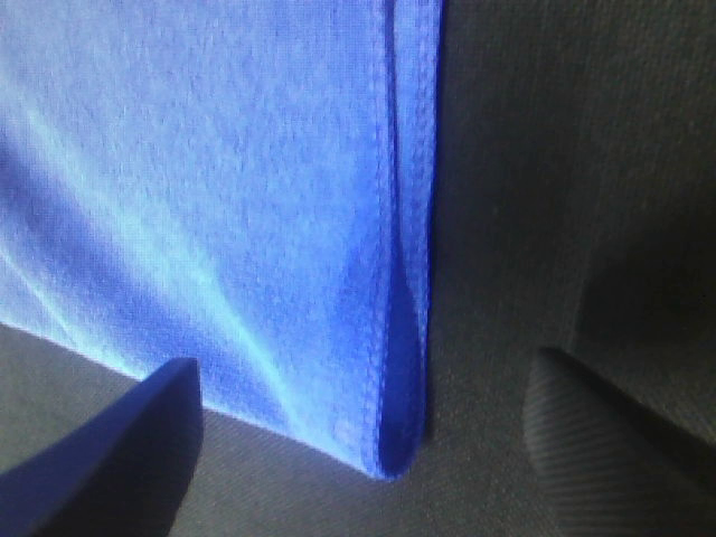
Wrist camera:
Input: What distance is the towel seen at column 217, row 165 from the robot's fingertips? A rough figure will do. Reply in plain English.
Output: Distance from the claw tips to the towel seen at column 217, row 165 is estimated at 0.09m.
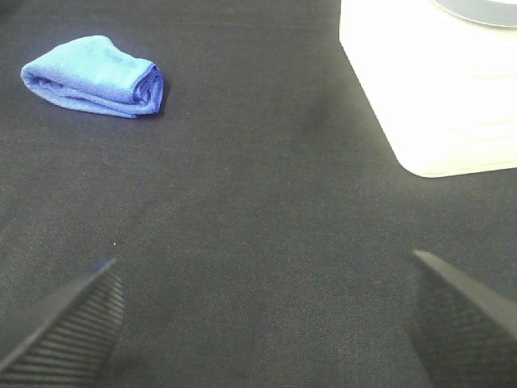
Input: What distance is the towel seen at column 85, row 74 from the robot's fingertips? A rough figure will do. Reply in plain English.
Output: Distance from the claw tips to the towel seen at column 85, row 74 is estimated at 0.45m.
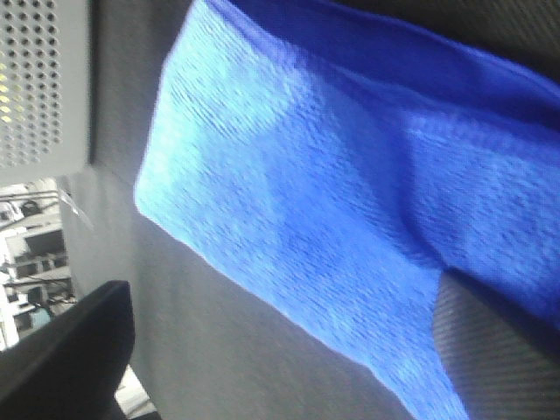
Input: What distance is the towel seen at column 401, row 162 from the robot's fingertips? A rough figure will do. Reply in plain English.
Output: Distance from the claw tips to the towel seen at column 401, row 162 is estimated at 0.05m.
